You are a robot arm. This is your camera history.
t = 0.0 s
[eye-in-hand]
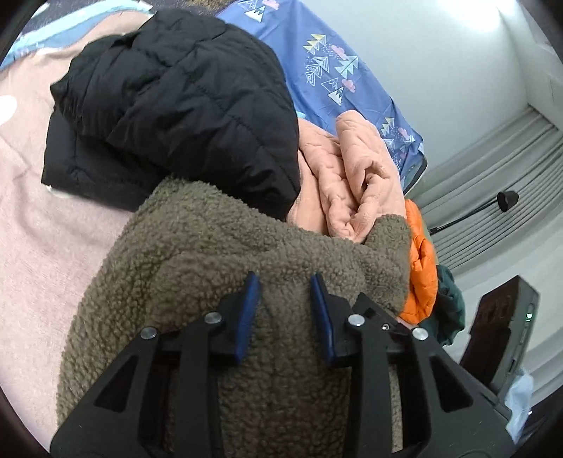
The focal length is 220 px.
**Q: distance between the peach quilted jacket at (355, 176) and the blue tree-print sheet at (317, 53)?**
87.9 centimetres.

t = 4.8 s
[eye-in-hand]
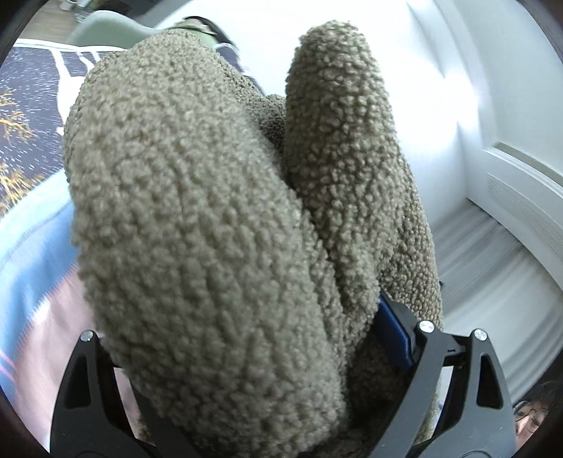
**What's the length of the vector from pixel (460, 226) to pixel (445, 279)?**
63.6 centimetres.

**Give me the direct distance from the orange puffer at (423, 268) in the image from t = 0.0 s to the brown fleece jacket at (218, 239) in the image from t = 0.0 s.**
41.5 centimetres.

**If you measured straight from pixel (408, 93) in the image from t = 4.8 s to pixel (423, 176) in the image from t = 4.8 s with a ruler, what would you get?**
74.9 centimetres.

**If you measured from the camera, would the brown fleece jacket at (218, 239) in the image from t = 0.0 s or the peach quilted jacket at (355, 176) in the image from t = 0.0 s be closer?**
The brown fleece jacket.

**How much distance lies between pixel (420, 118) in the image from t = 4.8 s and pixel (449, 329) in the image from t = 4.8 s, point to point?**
165.0 centimetres.

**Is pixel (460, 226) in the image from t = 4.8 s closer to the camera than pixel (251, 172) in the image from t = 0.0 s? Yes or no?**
No.

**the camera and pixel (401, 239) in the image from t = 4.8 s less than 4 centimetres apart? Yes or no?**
No.

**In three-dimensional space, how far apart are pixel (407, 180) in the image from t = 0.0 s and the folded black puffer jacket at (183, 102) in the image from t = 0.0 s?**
147.4 centimetres.

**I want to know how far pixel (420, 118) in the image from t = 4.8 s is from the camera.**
132.7 centimetres.

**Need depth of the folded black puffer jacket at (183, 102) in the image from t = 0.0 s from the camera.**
11.2 centimetres.

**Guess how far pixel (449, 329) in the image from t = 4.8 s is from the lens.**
111.3 centimetres.

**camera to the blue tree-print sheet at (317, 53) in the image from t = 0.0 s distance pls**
76.3 centimetres.

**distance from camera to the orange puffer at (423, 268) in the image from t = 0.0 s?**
37.0 centimetres.

